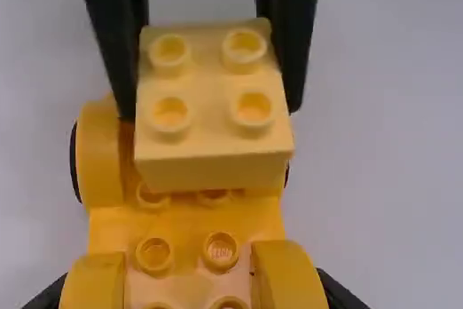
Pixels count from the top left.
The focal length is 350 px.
- the pale yellow block physical width (centimetres): 3.2
- the pale yellow block distance from lens (centimetres): 7.1
